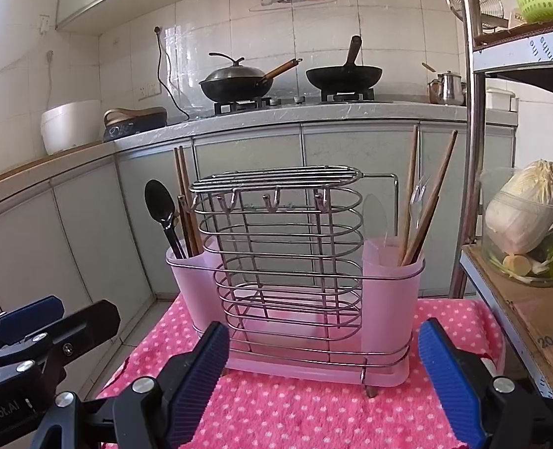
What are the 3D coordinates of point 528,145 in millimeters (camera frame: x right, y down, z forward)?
(825, -287, 736)

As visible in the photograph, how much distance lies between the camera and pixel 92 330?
12.2 centimetres

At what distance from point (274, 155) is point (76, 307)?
881 millimetres

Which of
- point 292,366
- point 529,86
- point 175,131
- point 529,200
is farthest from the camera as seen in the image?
point 175,131

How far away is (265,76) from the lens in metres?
1.125

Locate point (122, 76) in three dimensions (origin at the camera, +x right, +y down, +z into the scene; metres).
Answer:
(-0.986, -0.912, 1.563)

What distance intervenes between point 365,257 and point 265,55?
4.801 feet

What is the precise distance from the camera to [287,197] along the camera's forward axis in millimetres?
1070

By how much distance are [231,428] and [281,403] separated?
6.5 centimetres

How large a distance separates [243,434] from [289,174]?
27.0 centimetres

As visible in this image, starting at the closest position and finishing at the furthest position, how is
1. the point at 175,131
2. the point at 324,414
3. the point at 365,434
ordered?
the point at 365,434 → the point at 324,414 → the point at 175,131

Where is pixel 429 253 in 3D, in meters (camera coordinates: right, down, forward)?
(0.576, 0.107, 1.050)

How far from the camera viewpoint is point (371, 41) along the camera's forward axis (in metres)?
1.281

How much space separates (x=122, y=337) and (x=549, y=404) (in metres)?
1.357

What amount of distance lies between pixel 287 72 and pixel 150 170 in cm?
82.6

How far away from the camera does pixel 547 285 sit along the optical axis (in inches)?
13.42

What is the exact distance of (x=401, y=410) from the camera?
0.863ft

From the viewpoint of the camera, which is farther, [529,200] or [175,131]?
[175,131]

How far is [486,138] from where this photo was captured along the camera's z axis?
847mm

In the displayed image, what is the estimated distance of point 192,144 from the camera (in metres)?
1.062

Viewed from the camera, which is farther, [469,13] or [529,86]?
[529,86]

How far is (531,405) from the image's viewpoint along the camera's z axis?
5.1cm

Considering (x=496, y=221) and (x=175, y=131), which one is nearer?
(x=496, y=221)
